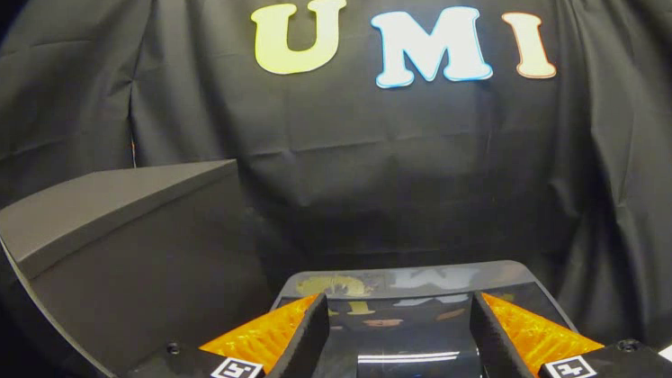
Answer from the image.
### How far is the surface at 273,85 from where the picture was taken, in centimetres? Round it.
About 88 cm.

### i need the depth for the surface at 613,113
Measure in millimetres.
556 mm, roughly.

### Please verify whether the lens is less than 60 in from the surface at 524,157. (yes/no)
Yes.

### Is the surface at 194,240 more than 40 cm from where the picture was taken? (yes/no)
No.

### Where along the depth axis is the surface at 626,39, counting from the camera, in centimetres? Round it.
46 cm from the camera.

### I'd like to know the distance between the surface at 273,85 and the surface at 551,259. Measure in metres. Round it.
Roughly 1.19 m in a straight line.

